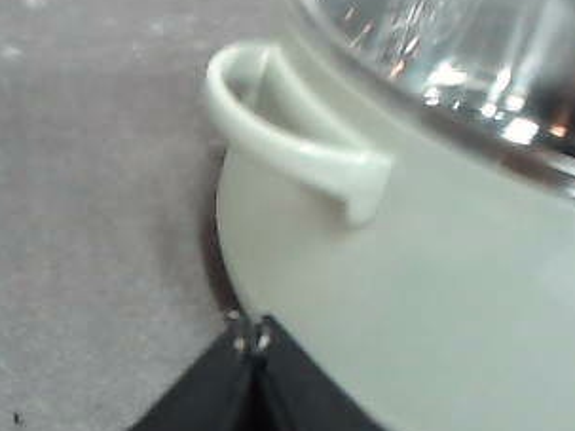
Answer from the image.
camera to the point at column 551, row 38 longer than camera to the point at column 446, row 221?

yep

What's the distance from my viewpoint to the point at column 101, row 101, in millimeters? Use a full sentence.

Relative to the camera, the point at column 101, row 101 sits at a depth of 471 mm.

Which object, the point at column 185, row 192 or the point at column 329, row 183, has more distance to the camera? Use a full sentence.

Ranking the point at column 185, row 192 and the point at column 329, row 183 by depth, the farther comes out as the point at column 185, row 192.

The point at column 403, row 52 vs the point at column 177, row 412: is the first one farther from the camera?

yep

